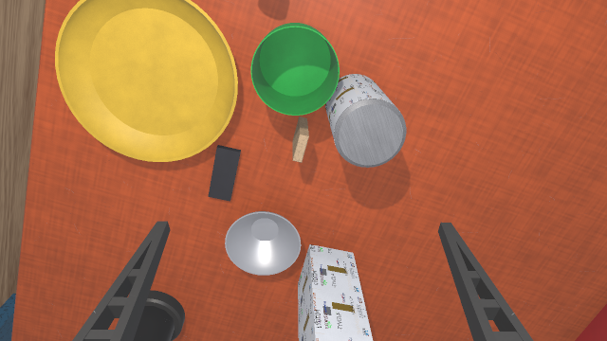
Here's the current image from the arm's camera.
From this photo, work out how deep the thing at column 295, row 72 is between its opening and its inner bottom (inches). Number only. 2.7
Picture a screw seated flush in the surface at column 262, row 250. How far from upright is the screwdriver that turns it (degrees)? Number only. 45
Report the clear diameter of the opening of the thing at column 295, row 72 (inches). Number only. 3.3
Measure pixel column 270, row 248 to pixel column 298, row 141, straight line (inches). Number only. 7.4
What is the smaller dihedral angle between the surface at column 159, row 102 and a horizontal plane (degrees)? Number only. 0
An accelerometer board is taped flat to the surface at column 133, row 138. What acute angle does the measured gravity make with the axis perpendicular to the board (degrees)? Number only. 39
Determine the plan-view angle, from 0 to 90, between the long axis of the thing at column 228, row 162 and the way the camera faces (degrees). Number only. 17
